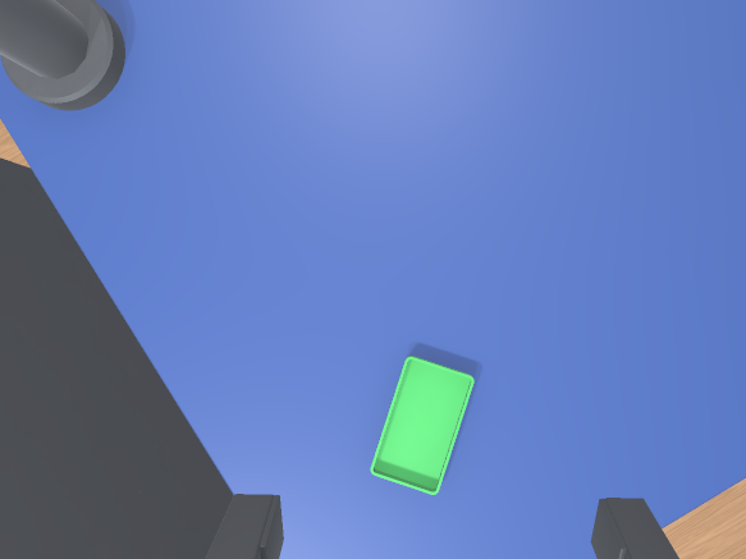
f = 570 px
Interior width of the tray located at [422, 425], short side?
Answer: ~0.050 m
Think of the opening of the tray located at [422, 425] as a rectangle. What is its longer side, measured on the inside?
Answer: ~0.090 m
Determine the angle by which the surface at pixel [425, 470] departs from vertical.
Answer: ~90 deg
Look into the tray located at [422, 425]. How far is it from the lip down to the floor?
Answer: ~0.008 m
